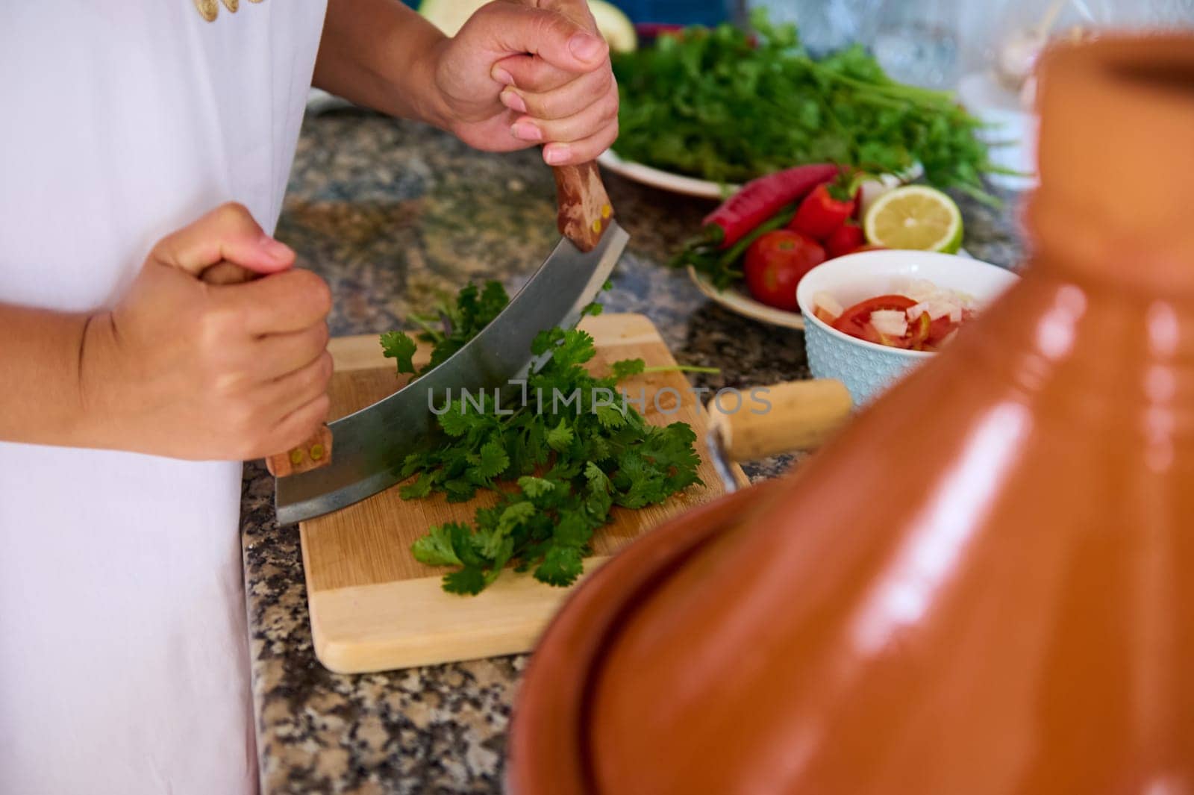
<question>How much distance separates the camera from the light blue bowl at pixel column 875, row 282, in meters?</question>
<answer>0.899 meters</answer>
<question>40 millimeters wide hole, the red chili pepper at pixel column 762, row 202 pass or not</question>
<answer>yes</answer>
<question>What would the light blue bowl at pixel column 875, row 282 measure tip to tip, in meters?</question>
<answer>0.110 meters</answer>
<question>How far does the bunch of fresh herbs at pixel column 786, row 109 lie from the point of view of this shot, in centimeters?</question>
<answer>121.6 centimeters</answer>
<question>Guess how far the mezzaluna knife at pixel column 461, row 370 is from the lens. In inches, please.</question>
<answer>32.5 inches</answer>
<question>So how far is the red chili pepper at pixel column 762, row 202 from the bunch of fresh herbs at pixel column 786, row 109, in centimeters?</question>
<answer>19.5 centimeters</answer>
